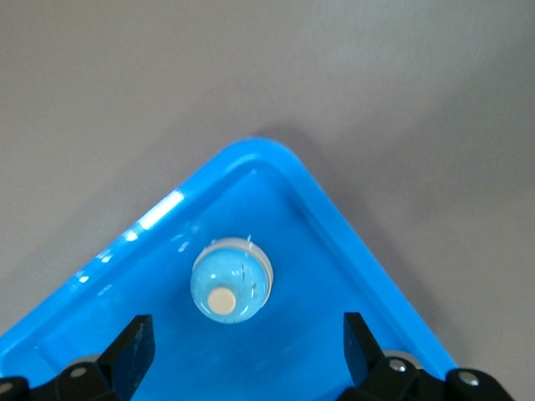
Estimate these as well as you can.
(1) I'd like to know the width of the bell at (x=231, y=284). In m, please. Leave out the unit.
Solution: 0.063
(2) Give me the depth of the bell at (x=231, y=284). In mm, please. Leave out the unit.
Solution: 226
